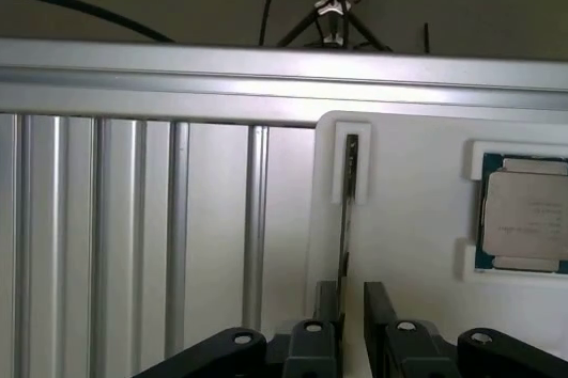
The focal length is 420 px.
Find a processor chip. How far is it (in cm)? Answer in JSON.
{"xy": [531, 206], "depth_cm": 18.4}
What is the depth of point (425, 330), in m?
0.109
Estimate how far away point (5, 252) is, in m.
0.214
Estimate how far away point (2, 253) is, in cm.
21.4
